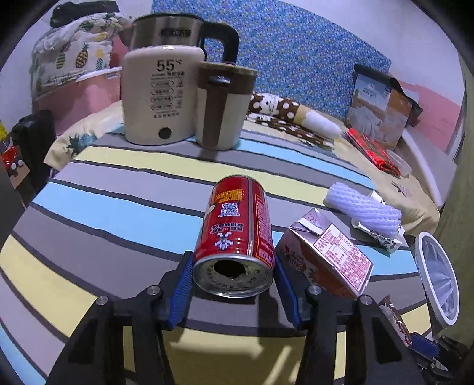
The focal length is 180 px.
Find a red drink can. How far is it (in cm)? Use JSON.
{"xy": [237, 234], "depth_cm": 10.4}
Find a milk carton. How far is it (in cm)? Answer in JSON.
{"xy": [326, 258], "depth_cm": 10.1}
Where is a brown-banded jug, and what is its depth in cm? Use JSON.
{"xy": [222, 103], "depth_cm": 19.0}
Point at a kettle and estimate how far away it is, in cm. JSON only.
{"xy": [160, 92], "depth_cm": 20.3}
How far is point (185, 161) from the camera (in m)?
0.238
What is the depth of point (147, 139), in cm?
24.9
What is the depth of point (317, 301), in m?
0.067
